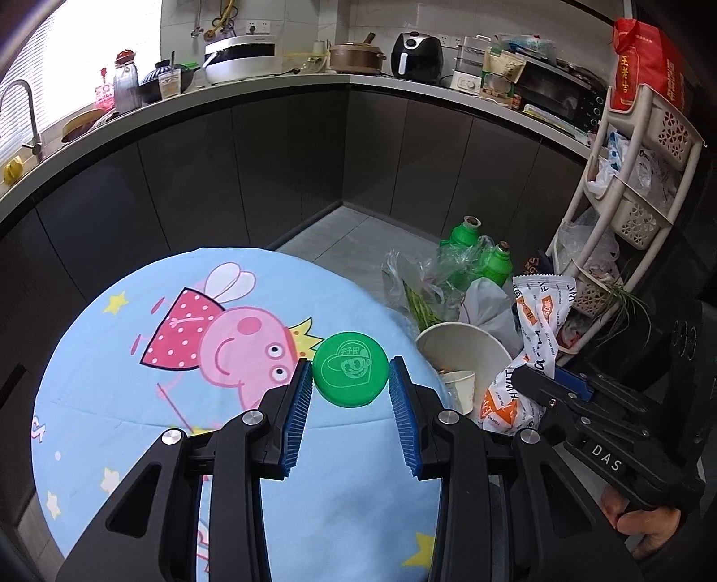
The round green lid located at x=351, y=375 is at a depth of 0.122 meters.
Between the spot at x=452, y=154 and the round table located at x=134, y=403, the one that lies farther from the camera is the spot at x=452, y=154.
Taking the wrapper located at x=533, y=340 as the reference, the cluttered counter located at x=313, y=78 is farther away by 0.685 meters.
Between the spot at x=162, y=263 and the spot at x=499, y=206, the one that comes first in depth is the spot at x=162, y=263.
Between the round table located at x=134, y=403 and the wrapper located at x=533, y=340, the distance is 0.387 meters.
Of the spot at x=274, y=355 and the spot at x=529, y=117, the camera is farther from the spot at x=529, y=117.
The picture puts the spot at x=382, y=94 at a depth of 1.010 meters.
